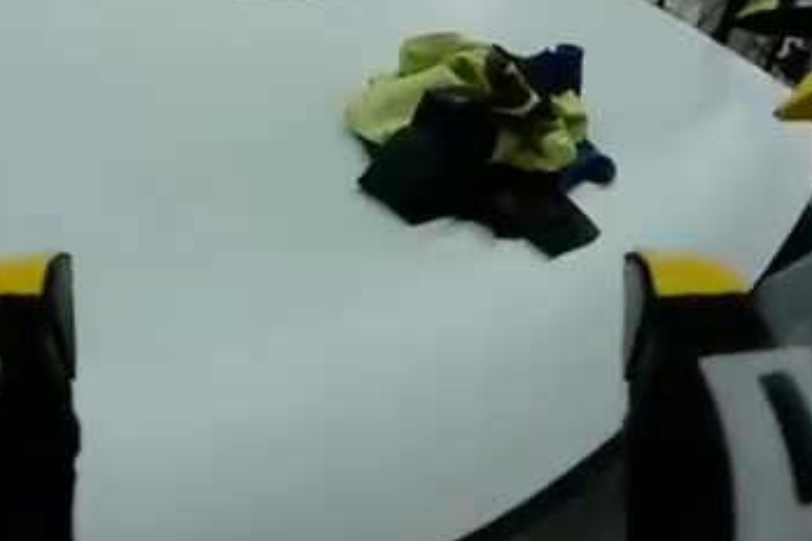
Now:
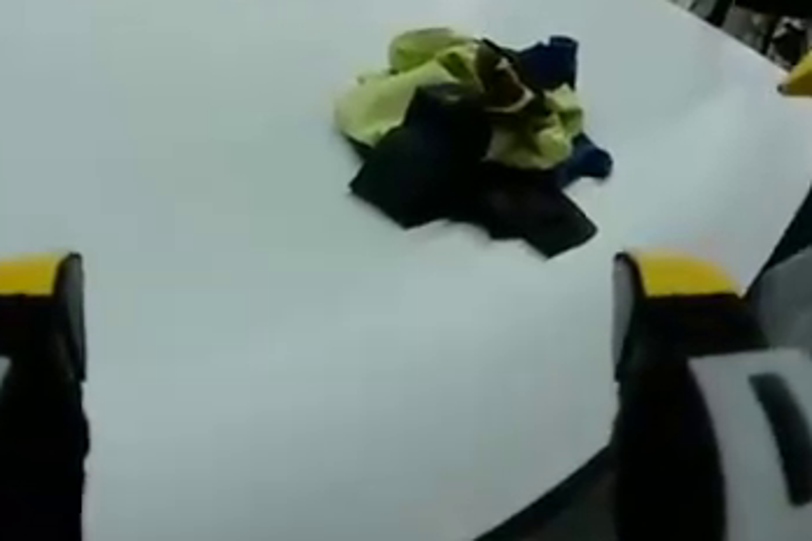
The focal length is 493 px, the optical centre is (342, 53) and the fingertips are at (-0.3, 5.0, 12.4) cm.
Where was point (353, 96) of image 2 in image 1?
[363, 97]
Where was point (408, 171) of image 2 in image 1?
[415, 169]
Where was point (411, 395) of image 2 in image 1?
[414, 389]
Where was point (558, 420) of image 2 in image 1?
[555, 420]
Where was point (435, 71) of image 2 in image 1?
[443, 74]
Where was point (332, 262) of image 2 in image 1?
[338, 256]
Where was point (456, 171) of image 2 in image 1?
[462, 170]
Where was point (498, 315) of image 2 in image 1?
[500, 317]
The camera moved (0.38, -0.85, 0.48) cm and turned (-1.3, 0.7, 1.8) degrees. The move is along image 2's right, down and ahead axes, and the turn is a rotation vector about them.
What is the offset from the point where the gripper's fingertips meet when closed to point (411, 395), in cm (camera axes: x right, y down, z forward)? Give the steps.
Same point in image 1: (414, 389)
Lens distortion: too large to triangulate
Estimated depth ≈ 19.5 cm
Right of the camera ≈ 3.4 cm
Down from the camera ≈ 16.6 cm
Offset = (right, down, depth) - fingertips = (3.4, 16.6, 19.5) - (-0.3, 5.0, 12.4) = (3.7, 11.6, 7.1) cm
Between the fingers? no
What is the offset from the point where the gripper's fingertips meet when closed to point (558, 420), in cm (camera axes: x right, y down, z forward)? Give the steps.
Same point in image 1: (555, 420)
Lens distortion: too large to triangulate
Estimated depth ≈ 17.6 cm
Right of the camera ≈ 10.8 cm
Down from the camera ≈ 18.4 cm
Offset = (right, down, depth) - fingertips = (10.8, 18.4, 17.6) - (-0.3, 5.0, 12.4) = (11.1, 13.4, 5.2) cm
Between the fingers? no
